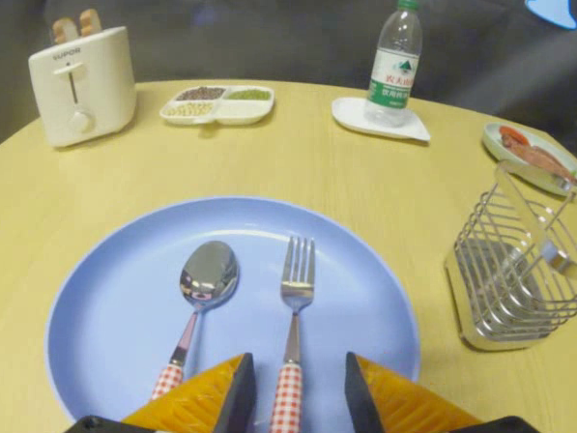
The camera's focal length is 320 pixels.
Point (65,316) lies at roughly 13.9 centimetres from the camera.
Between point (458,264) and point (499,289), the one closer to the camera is point (499,289).
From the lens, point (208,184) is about 28.8 centimetres away.
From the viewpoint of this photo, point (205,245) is 20.4 centimetres away.
